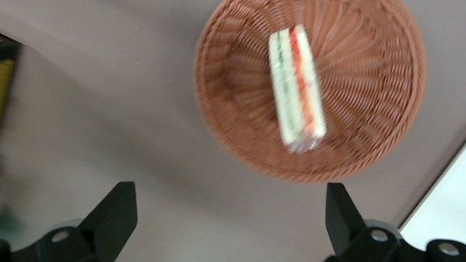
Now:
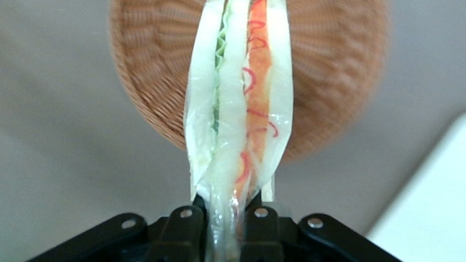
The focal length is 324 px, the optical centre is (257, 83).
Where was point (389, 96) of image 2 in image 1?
[418, 113]
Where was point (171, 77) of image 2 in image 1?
[242, 115]
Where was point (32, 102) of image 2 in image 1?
[115, 141]
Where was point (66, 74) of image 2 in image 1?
[144, 116]
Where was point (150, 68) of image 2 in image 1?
[225, 110]
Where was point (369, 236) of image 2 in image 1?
[405, 220]
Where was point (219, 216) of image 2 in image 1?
moved
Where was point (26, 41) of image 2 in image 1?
[106, 91]
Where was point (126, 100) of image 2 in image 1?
[200, 133]
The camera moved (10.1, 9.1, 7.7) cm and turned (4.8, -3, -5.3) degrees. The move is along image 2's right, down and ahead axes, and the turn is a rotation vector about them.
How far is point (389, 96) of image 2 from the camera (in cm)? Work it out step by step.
Same point in image 1: (418, 113)
Lens distortion: small
Corrected for the turn = (418, 113) rotated by (-4.8, 3, 5.3) degrees = (437, 158)
Disparity in y = 158 - 96 = 62 px
Pixels from centre = 158 - 83 = 75 px
Depth = (focal length * move down - pixels from centre * move ahead) / disparity = (324 * 9.1 - 75 * 7.7) / 62 = (2948.4 - 577.5) / 62 = 2370.9 / 62 = 38.2 cm
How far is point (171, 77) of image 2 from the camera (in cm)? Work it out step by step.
Same point in image 1: (242, 115)
Lens distortion: small
Corrected for the turn = (242, 115) rotated by (-4.8, 3, 5.3) degrees = (255, 142)
Disparity in x = 255 - 171 = 84 px
Pixels from centre = 255 - 257 = -2 px
Depth = (focal length * move right - pixels from centre * move ahead) / disparity = (324 * 10.1 - (-2) * 7.7) / 84 = (3272.4 - (-15.4)) / 84 = 3287.8 / 84 = 39.1 cm
